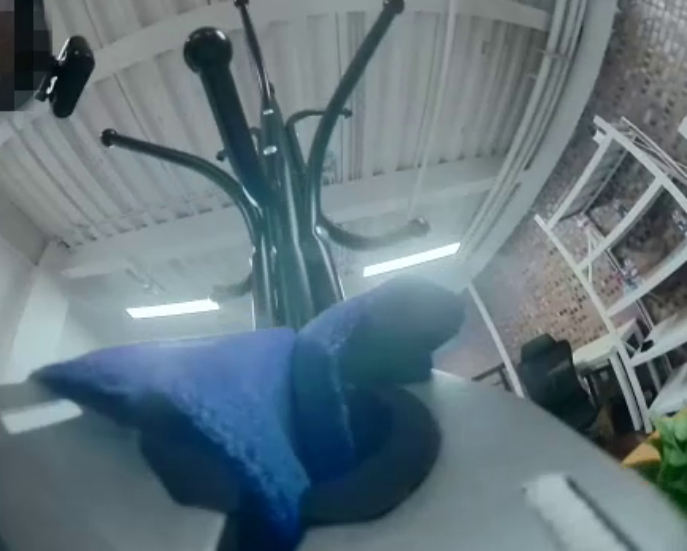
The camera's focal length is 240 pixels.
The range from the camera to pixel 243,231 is 6.5 ft.
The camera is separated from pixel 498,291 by 11.4 ft.
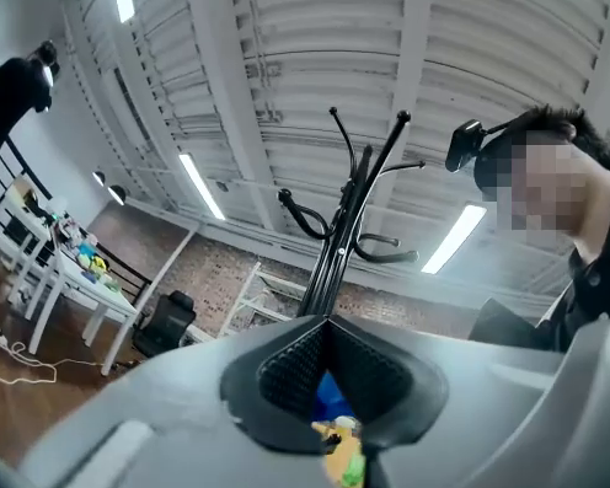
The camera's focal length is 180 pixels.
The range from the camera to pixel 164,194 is 13.3 ft.
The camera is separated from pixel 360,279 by 10.0 ft.
